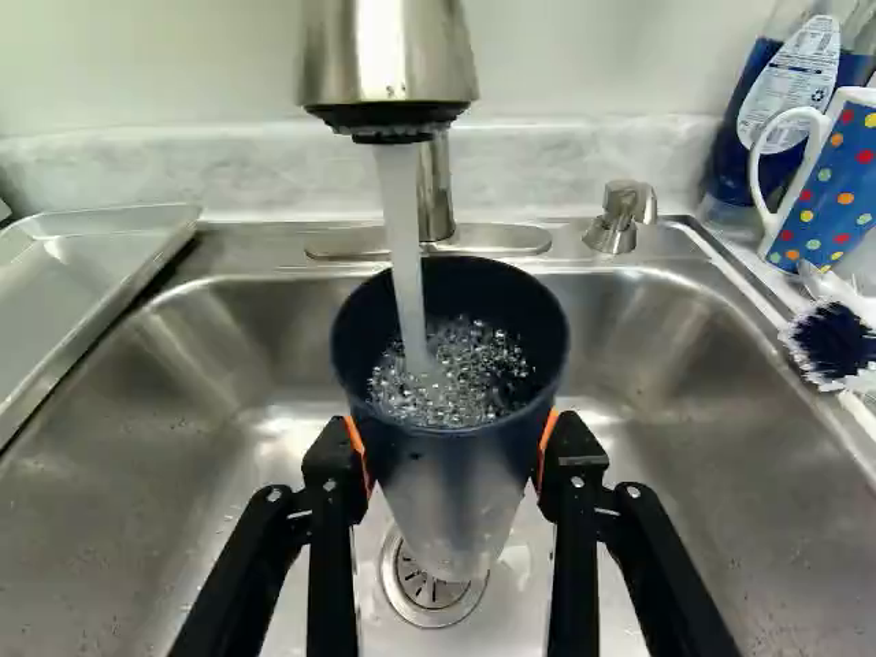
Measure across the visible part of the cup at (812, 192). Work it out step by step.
Physical span ≈ 13.0 cm
Endpoints: (812, 108), (812, 263)
Span in the image = 263 - 108 = 155 px
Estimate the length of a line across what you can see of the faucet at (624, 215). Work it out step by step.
Physical span ≈ 7.2 cm
Endpoints: (609, 252), (640, 182)
Span in the image = √((640 - 609)² + (252 - 182)²) = 77 px
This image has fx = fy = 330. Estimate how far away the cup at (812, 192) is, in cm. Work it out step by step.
Depth = focal length × physical span / span in the image = 330 × 13.0 / 155 = 27.7 cm
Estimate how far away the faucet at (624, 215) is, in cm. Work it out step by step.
Depth = focal length × physical span / span in the image = 330 × 7.2 / 77 = 30.9 cm
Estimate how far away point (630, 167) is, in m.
0.375
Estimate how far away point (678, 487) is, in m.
0.330
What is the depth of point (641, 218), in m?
0.260
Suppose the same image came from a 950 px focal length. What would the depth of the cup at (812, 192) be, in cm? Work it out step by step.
Depth = focal length × physical span / span in the image = 950 × 13.0 / 155 = 79.7 cm
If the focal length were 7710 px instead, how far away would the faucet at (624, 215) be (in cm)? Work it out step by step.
Depth = focal length × physical span / span in the image = 7710 × 7.2 / 77 = 720.9 cm
